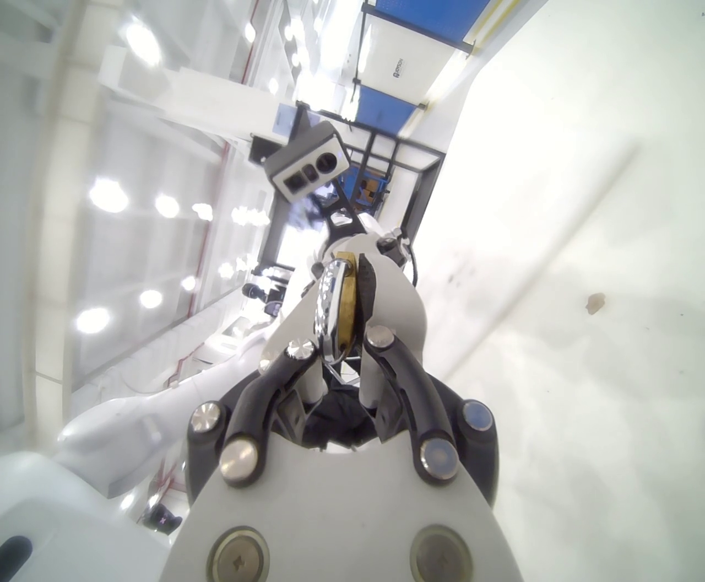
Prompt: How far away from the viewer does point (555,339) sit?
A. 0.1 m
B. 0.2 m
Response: B

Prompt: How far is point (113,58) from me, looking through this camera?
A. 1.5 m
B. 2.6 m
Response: B

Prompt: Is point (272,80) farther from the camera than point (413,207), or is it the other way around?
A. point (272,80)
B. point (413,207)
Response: A

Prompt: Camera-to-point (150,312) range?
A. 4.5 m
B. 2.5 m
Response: A

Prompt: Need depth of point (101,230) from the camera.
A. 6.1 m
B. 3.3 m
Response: B

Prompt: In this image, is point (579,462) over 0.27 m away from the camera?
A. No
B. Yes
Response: A

